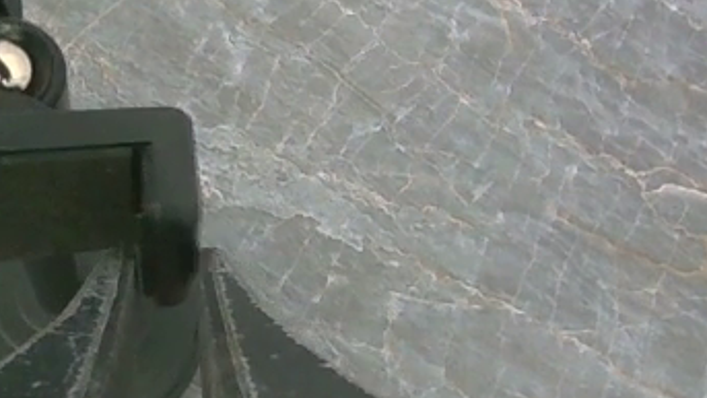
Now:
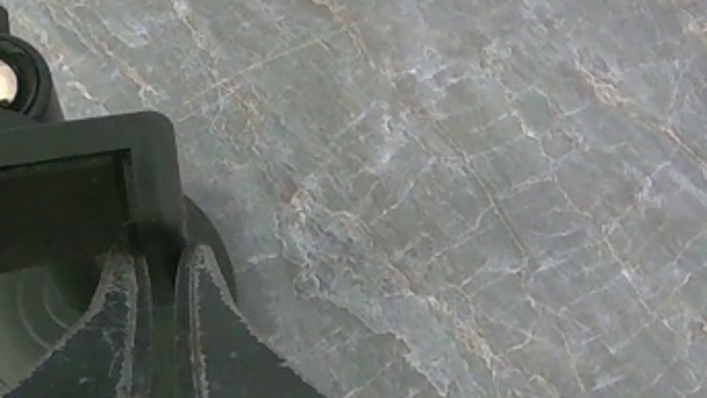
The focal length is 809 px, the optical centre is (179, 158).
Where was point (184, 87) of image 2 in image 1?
hidden
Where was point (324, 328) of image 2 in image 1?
[241, 231]
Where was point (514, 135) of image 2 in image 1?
[336, 17]
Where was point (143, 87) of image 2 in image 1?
out of view
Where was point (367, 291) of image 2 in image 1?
[265, 186]
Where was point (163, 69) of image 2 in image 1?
hidden
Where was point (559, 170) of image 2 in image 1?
[382, 34]
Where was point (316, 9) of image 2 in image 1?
out of view
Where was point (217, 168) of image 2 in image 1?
hidden
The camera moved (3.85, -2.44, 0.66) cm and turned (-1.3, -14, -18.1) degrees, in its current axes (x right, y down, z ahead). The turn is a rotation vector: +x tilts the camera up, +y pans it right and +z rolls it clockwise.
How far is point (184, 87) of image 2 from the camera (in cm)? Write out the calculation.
In image 1: hidden, so can't triangulate
Estimated depth ≈ 36.2 cm
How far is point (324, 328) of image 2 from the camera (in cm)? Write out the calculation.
In image 1: (241, 231)
Lens distortion: small
Without the rotation = (241, 231) rotated by (1.3, 14, 18.1) degrees = (419, 264)
Disparity in x = 419 − 324 = 95 px
Pixels from centre = 419 − 179 = 240 px
Depth = (focal length × move right − pixels from centre × move ahead) ÷ disparity = (809 × 3.85 − 240 × 0.66) ÷ 95 = (3114.65 − 158.4) ÷ 95 = 2956.25 ÷ 95 = 31.1 cm
